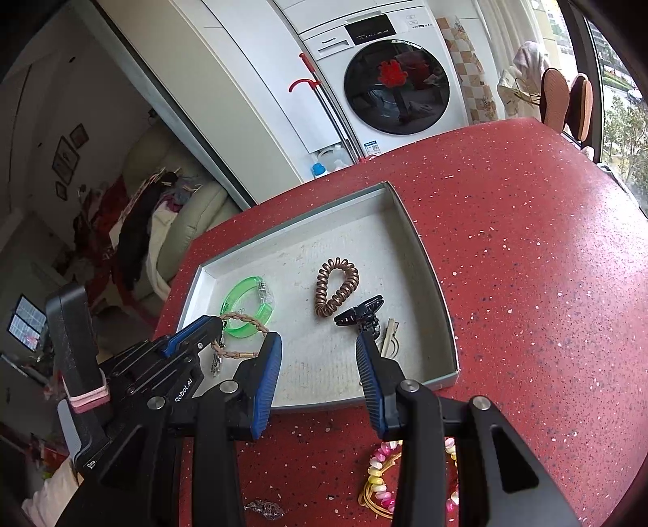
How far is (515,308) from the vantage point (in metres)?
0.145

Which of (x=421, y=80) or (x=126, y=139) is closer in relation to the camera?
(x=421, y=80)

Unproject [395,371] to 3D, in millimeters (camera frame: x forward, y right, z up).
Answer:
(86, 30, -36)

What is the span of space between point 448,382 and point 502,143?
1.115ft

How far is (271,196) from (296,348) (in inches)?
39.35

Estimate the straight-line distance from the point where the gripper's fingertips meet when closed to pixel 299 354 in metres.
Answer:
0.091

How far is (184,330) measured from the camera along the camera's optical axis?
19.4 centimetres

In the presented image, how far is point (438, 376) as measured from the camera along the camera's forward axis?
0.483 feet

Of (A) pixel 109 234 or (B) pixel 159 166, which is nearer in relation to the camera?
(A) pixel 109 234

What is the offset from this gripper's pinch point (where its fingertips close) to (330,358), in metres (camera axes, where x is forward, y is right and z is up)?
(0.068, 0.010, -0.030)

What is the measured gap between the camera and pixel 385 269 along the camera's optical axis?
0.736ft

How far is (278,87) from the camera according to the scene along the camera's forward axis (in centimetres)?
92.0

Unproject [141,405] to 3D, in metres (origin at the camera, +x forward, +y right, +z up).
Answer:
(0.061, -0.060, -0.044)

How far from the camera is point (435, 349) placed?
15.9cm

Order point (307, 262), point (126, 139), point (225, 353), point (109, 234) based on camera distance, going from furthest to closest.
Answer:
1. point (126, 139)
2. point (109, 234)
3. point (307, 262)
4. point (225, 353)

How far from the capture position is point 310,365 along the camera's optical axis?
0.661ft

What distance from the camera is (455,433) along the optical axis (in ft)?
0.205

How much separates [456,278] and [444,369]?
8.0 cm

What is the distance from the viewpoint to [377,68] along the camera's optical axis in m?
0.773

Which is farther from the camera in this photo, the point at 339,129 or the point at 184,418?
the point at 339,129

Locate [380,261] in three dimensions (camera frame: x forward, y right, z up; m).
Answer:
(0.234, 0.060, 0.015)

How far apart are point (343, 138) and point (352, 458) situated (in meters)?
1.086

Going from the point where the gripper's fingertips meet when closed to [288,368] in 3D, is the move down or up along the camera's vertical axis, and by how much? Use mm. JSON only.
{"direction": "down", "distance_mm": 44}

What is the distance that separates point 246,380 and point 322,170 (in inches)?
47.64

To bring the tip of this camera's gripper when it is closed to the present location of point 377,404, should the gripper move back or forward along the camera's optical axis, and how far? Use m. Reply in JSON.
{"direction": "back", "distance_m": 0.055}

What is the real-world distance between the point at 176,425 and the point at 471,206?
0.289 m

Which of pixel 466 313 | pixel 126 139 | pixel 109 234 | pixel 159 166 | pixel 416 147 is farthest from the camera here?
pixel 126 139
